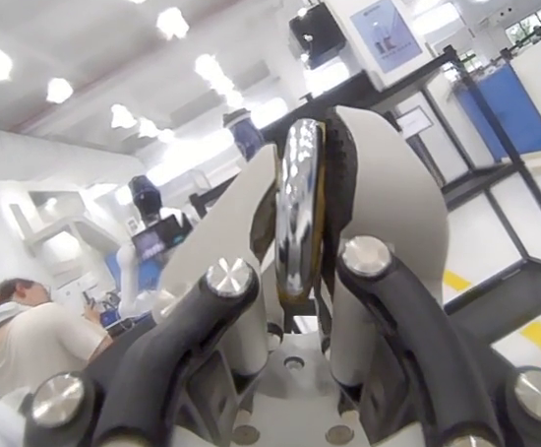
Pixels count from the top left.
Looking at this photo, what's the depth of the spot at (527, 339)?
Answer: 1.85 m
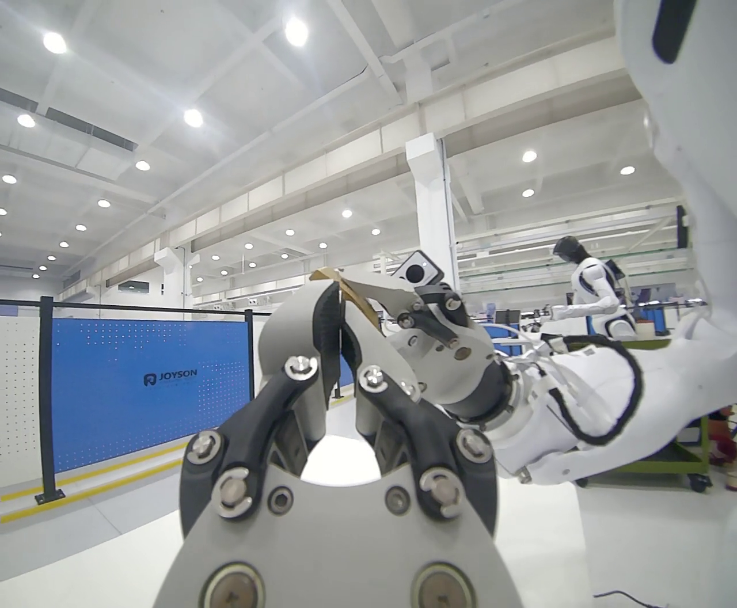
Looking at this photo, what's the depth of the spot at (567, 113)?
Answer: 5.67 m
